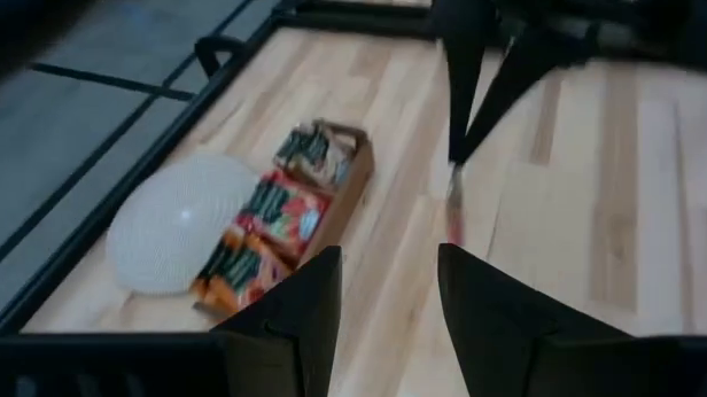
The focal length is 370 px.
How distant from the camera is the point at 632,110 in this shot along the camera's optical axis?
17.88 inches

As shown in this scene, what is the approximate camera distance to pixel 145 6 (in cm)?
272.8

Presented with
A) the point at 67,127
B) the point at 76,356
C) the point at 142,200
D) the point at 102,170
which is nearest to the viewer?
the point at 76,356

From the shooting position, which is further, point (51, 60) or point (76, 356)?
point (51, 60)

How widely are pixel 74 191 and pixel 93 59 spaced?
3.801 feet

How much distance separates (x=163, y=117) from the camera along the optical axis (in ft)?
6.340

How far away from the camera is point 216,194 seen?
0.467m

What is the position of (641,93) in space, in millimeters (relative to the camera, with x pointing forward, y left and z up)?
(468, -369, 135)

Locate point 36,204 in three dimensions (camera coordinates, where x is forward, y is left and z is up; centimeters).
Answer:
(168.6, 144.0, -2.9)

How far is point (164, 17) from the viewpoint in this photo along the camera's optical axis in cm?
258.1

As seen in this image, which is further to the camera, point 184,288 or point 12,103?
point 12,103

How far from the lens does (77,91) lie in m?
2.193

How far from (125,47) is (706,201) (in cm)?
291.8

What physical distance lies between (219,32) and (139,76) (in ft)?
1.829

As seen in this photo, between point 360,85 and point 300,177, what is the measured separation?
232 millimetres

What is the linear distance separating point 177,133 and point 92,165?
1.597m

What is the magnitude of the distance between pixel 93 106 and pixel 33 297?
6.882 ft

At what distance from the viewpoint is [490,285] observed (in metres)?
0.077

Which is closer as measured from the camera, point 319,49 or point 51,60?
point 319,49

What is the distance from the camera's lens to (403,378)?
0.323 meters

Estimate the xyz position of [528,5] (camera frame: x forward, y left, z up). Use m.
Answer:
(0.162, -0.077, 0.085)

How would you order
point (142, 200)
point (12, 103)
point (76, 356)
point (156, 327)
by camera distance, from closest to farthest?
point (76, 356) < point (156, 327) < point (142, 200) < point (12, 103)

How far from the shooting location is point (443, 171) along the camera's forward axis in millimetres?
445
